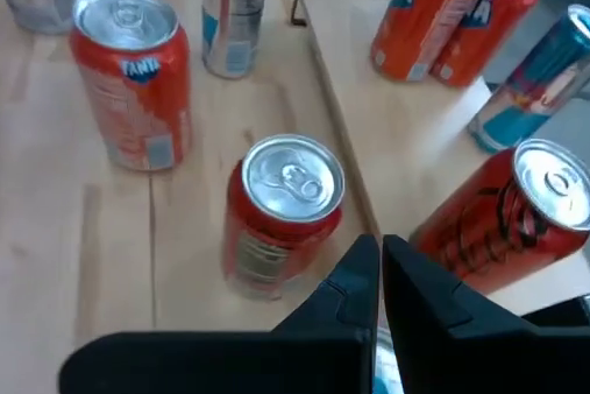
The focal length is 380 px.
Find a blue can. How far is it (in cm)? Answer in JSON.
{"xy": [582, 42], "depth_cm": 27.2}
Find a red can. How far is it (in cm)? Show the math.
Pixel: (518, 219)
Edge pixels: (471, 176), (553, 261)
Span in pixels = sqrt((553 - 471)^2 + (261 - 176)^2) = 118 px
Physical span ≈ 6.0 cm
Depth = focal length * physical span / span in pixels = 380 * 6.0 / 118 = 19.3 cm
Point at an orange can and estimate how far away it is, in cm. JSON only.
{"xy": [429, 5], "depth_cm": 31.4}
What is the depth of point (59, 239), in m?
0.257
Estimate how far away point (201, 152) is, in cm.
32.7
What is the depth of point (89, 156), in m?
0.294
